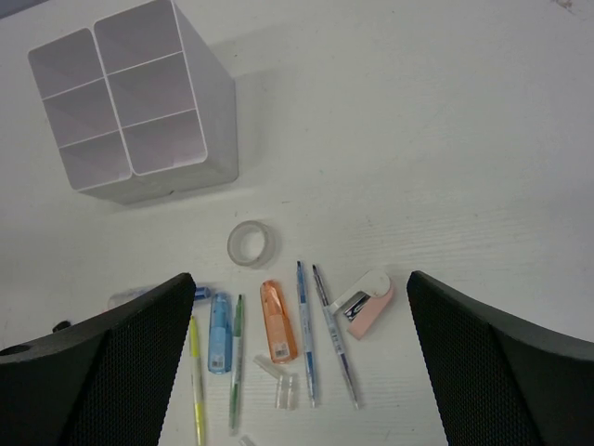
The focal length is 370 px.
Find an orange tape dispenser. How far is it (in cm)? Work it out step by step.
Pixel: (278, 321)
Opposite edges: (269, 280), (285, 363)
Size in pixels = √((285 − 269)² + (363 − 280)²) = 85 px
True size ≈ 8.6 cm
Distance = focal length × true size ÷ size in pixels = 370 × 8.6 ÷ 85 = 37.4 cm
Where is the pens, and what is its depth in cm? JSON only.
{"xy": [306, 344], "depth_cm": 36.9}
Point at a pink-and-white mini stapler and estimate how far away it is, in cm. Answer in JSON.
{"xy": [364, 302], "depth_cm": 34.3}
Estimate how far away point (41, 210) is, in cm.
53.9
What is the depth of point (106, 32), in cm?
37.3
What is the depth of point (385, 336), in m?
0.351
